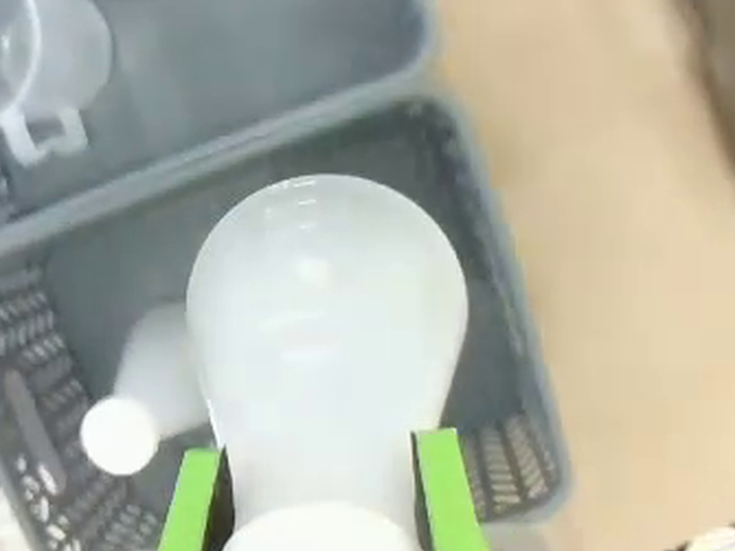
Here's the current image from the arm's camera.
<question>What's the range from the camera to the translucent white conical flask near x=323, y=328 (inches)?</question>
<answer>6.8 in</answer>
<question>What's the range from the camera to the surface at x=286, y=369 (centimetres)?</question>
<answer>16.3 cm</answer>
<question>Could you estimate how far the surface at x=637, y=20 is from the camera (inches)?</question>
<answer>18.2 in</answer>
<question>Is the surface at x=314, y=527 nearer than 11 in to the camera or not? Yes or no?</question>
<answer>Yes</answer>
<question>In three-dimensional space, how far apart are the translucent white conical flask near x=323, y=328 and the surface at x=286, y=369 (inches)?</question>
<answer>0.6 in</answer>
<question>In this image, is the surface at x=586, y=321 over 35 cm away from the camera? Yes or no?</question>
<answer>Yes</answer>
